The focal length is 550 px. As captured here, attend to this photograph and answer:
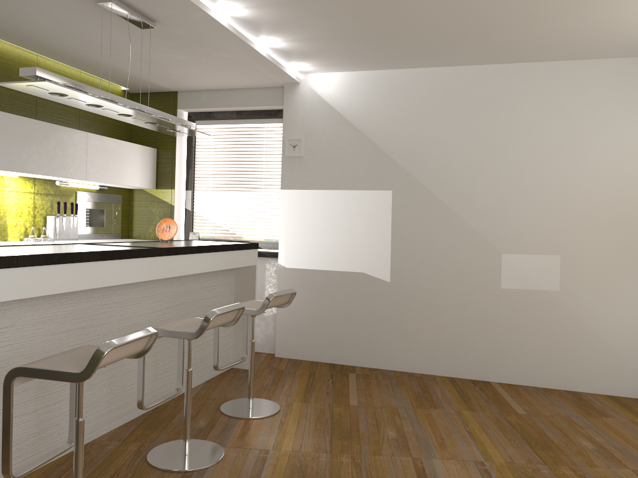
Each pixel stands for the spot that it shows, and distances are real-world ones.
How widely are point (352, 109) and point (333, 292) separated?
1.73 meters

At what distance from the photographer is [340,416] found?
3.80 metres

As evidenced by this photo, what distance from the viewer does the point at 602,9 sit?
352 centimetres

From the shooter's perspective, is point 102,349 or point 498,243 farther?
point 498,243

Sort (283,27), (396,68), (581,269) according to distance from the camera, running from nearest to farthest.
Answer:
(283,27) → (581,269) → (396,68)

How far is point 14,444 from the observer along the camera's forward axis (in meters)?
2.71

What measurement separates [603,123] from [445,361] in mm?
2397

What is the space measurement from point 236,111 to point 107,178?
1500mm

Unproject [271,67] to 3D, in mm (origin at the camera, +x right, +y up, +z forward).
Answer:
(-414, 1492, 4804)

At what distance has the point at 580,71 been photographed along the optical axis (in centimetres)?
456

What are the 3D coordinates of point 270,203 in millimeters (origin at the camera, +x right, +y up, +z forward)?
(-510, 367, 5759)

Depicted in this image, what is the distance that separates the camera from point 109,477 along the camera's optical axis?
2793mm

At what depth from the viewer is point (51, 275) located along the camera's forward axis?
8.61 feet

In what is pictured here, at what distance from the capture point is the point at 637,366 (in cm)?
447

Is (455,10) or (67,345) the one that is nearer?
(67,345)

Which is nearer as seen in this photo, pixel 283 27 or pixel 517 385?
pixel 283 27

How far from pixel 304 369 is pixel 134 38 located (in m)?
3.09

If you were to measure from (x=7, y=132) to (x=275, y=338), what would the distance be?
2.97 meters

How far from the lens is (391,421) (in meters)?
3.75

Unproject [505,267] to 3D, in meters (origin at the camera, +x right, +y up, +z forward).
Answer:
(1.61, -0.25, 4.76)

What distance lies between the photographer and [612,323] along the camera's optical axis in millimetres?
4517

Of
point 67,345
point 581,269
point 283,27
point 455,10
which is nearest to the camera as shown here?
point 67,345

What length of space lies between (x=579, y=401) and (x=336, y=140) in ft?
9.92
